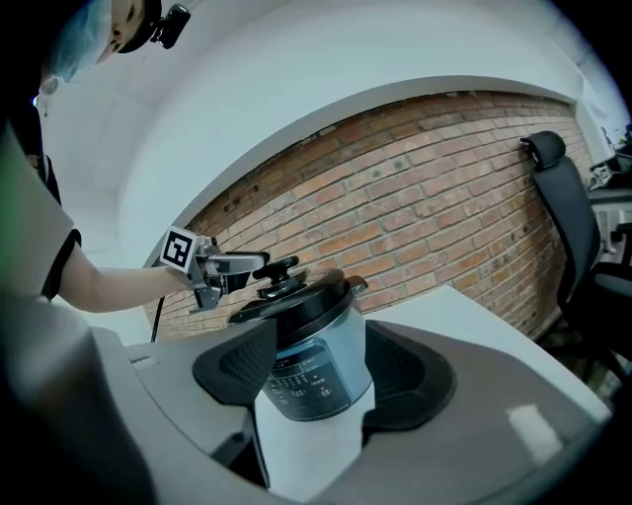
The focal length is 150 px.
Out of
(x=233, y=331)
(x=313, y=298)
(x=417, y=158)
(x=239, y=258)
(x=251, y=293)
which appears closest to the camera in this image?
(x=233, y=331)

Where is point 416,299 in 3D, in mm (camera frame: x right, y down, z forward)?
(336, 174, 450)

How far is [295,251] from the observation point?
22.03 inches

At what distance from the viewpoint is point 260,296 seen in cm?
26.5

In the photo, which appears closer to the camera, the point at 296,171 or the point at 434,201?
the point at 434,201

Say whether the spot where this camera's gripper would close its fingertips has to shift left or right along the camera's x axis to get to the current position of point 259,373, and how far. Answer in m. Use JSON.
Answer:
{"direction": "left", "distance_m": 0.026}

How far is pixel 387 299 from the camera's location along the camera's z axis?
489 millimetres

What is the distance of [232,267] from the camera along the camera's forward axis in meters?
0.230

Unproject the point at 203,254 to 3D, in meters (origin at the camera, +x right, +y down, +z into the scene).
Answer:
(-0.196, 0.010, 0.218)

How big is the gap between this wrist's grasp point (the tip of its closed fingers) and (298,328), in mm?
82

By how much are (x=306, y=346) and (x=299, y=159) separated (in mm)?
595

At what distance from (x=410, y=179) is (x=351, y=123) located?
30.5 cm

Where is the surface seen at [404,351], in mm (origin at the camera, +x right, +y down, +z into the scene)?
(42, 50, 59)

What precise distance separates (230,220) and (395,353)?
0.749m

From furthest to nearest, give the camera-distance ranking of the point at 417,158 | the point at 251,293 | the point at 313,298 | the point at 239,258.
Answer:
the point at 251,293 → the point at 417,158 → the point at 239,258 → the point at 313,298

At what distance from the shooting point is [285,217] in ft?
1.832

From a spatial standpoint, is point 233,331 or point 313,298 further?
point 313,298

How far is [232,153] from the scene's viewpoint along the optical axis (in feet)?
1.452

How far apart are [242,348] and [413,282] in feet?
1.800

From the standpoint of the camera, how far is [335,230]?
0.516 metres

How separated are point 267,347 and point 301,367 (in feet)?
0.373

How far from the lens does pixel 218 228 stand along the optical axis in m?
0.655

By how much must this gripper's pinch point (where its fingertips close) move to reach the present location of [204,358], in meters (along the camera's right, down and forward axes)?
(-0.034, -0.014, -0.068)

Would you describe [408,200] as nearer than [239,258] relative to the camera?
No

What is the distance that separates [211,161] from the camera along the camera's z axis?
1.549 ft

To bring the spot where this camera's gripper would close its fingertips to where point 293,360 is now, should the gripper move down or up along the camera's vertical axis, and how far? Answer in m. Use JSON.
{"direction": "down", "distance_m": 0.081}

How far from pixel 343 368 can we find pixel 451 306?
36.6cm
